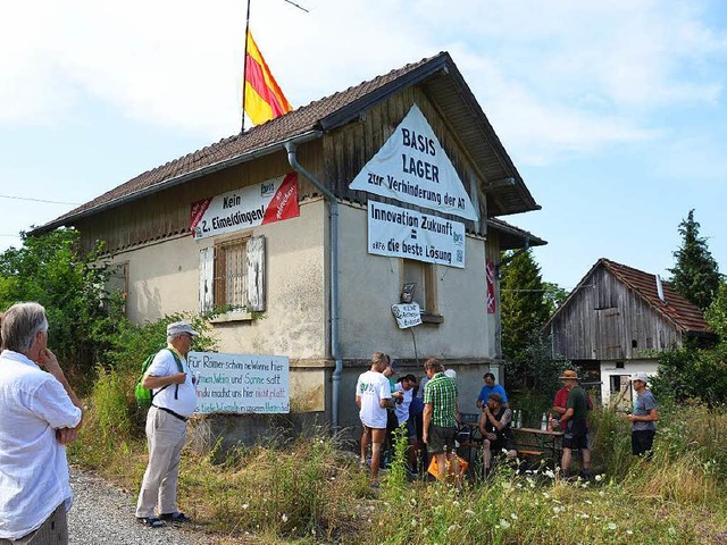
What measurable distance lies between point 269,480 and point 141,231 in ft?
28.0

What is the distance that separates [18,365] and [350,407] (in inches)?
284

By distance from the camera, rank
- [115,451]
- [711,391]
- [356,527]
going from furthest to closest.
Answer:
[711,391] → [115,451] → [356,527]

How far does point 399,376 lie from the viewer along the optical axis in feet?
36.8

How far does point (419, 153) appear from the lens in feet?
40.0

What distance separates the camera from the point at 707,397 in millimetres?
17875

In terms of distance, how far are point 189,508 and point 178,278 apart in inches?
261

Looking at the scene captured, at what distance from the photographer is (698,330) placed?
2417 centimetres

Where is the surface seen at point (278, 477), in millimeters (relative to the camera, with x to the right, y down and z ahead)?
(-730, 1769, 6148)

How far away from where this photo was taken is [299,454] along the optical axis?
7.89 meters

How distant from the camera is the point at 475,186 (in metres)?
13.5

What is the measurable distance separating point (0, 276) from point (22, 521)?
1054cm

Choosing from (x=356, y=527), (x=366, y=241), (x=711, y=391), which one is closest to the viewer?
(x=356, y=527)

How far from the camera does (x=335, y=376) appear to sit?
32.7 feet

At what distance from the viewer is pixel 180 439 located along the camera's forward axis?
20.3ft

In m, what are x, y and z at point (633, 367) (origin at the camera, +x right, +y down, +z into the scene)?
(10.67, 3.75, 28.19)

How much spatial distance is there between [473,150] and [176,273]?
232 inches

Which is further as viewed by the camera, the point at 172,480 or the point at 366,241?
the point at 366,241

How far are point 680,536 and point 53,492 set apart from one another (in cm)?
512

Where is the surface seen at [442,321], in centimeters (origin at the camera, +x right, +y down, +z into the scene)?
(135, 85, 1221)

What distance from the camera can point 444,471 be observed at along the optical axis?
8078 mm

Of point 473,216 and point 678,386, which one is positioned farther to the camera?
point 678,386

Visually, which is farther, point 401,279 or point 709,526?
point 401,279
